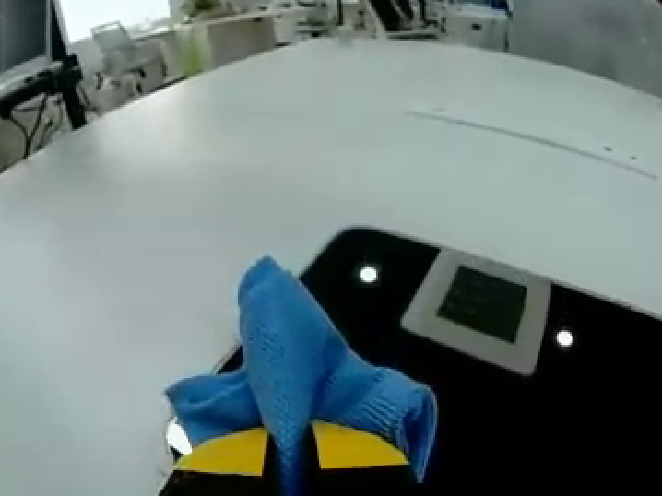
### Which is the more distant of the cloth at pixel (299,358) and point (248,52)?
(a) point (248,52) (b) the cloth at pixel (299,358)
(a) point (248,52)

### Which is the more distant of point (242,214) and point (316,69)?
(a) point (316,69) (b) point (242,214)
(a) point (316,69)

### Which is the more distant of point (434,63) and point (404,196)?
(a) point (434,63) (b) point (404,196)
(a) point (434,63)

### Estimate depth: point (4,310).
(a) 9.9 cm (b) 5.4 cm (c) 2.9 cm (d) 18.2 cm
(d) 18.2 cm

